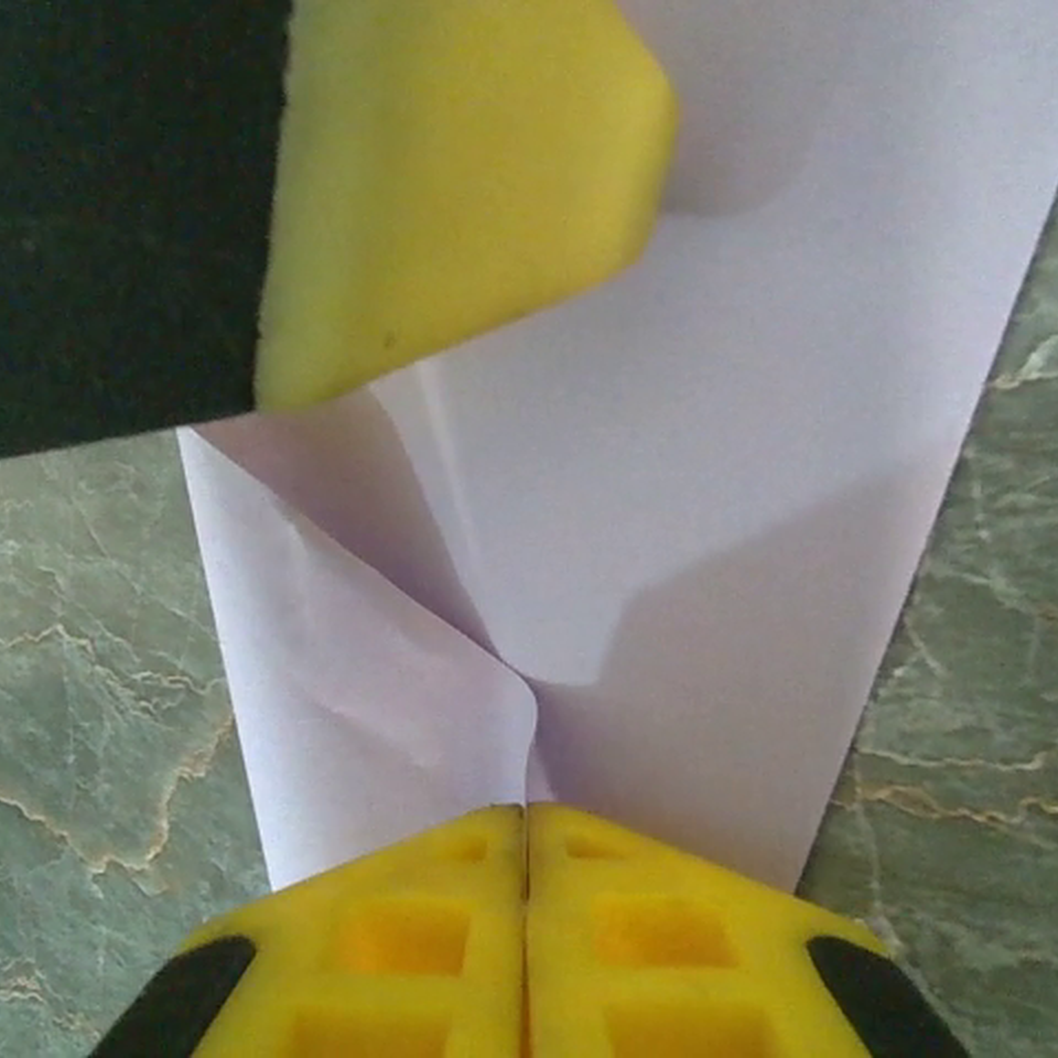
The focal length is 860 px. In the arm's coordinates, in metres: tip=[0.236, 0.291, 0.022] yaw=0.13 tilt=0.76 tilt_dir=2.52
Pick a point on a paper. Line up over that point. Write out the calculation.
Paper: at (664, 490)
Spot straight below the gripper: (563, 831)
Error right in the image ~ 0.014 m
Error up in the image ~ 0.038 m
Image right, in the arm's axes = (cos(yaw), sin(yaw)) = (cos(0.13), sin(0.13)) = (0.992, 0.130)
Image up, in the arm's axes = (-sin(yaw), cos(yaw)) = (-0.130, 0.992)
Move = error right * image right + error up * image up = 0.014 * (0.992, 0.130) + 0.038 * (-0.130, 0.992) = (0.009, 0.040) m
New position = tip + move = (0.236, 0.291) + (0.009, 0.040) = (0.245, 0.331) m
Distance to move = sqrt(0.009**2 + 0.040**2) = 0.041 m
Already lined up (within 0.02 m)? 0.041 >= 0.02, so no
